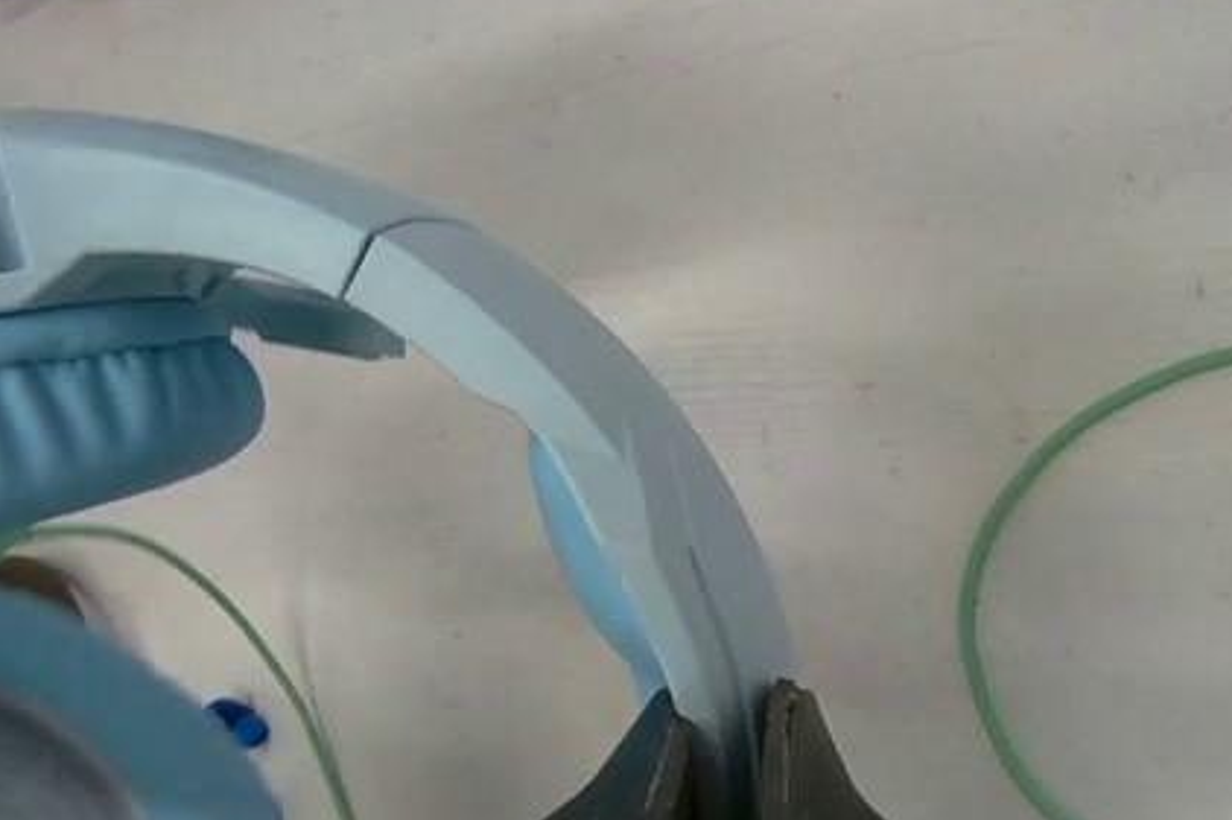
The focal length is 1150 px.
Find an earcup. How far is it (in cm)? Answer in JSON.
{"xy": [30, 415], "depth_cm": 11.0}
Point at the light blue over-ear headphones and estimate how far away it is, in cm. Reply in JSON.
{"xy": [56, 269], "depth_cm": 10.8}
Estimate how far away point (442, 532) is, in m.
0.352
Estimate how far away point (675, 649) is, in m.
0.130
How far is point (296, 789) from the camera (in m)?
0.403
